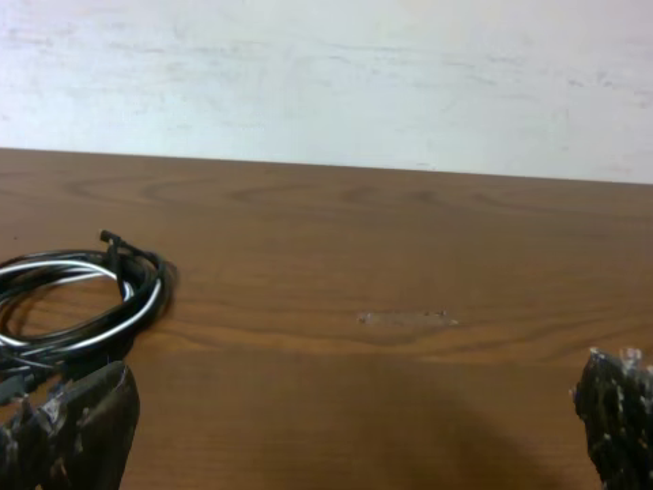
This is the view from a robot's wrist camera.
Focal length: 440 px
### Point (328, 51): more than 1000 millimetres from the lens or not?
No

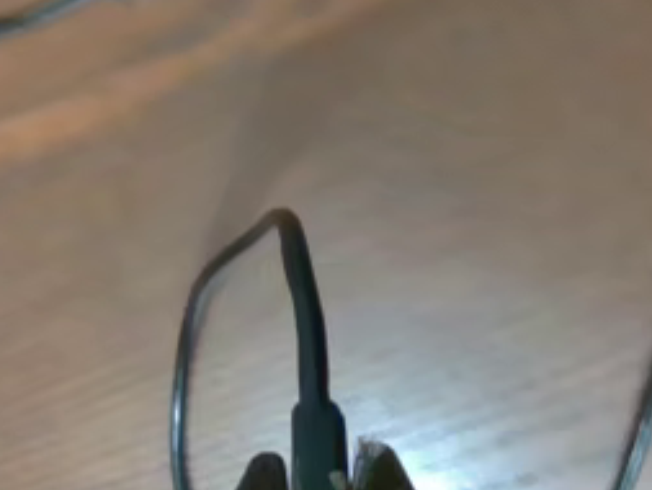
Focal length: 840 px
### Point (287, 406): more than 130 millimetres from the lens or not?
Yes

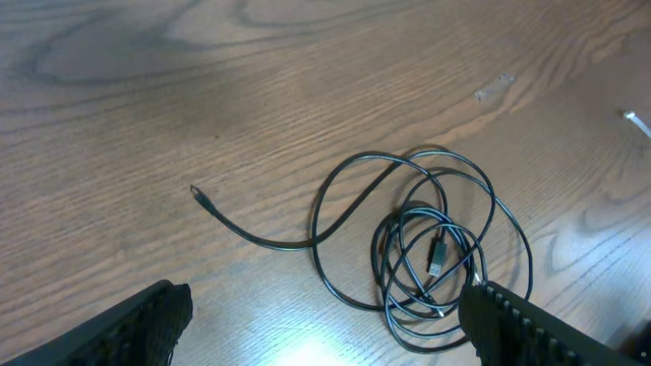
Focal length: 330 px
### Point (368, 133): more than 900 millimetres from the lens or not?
No

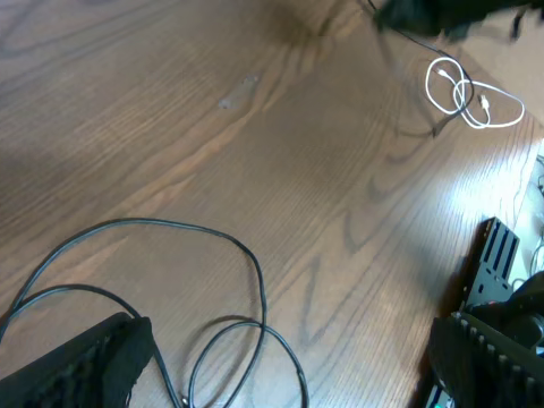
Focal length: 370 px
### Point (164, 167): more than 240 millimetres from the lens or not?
Yes

